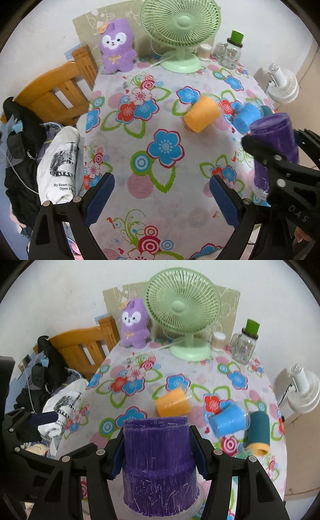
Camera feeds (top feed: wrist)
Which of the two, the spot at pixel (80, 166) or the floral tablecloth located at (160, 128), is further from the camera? the spot at pixel (80, 166)
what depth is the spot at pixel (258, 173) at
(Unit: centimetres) 9.8 centimetres
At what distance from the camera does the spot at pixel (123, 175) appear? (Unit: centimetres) 26.5 centimetres
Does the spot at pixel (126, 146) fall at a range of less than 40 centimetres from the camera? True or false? true
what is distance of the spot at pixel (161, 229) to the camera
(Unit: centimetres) 21.4 centimetres
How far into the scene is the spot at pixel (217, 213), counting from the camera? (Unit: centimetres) 22.1 centimetres
